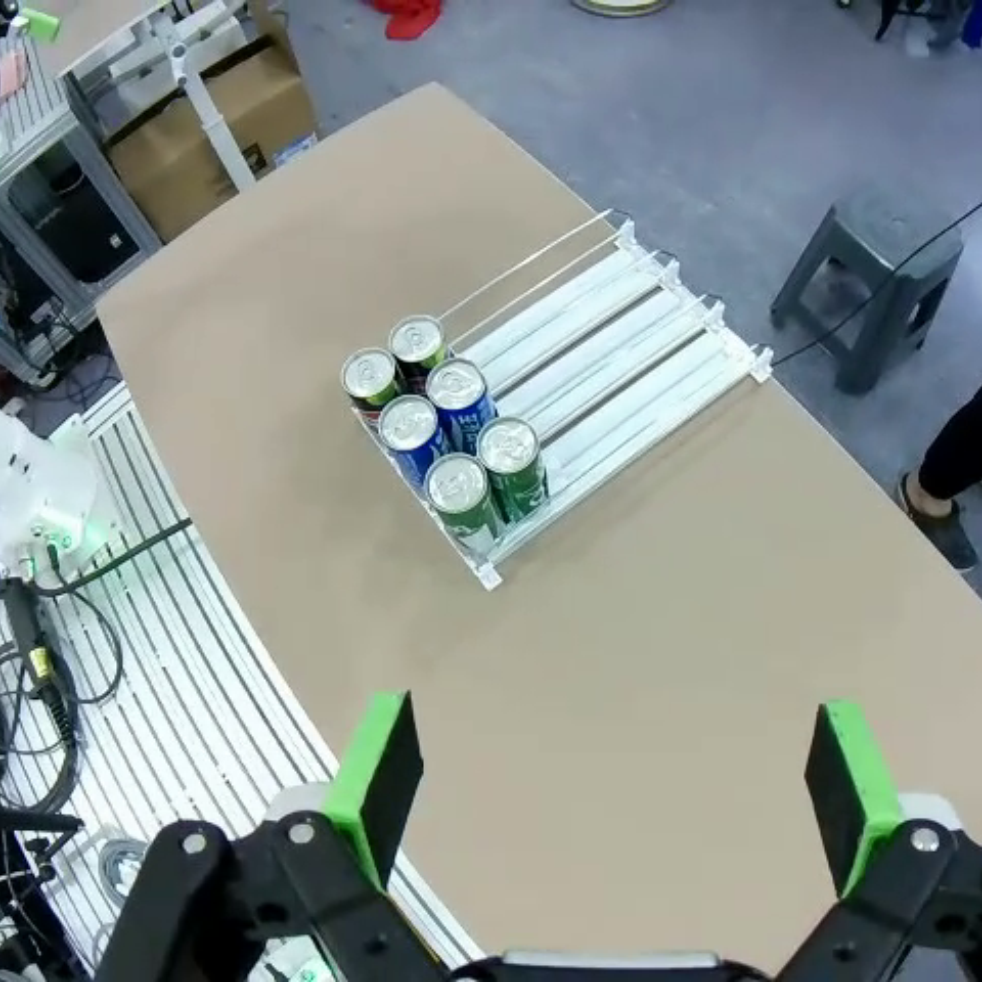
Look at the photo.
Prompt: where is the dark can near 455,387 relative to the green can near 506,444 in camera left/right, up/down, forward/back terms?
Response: Left: 4.7 cm; up: 5.1 cm; forward: 1.9 cm

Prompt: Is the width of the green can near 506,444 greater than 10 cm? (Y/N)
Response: N

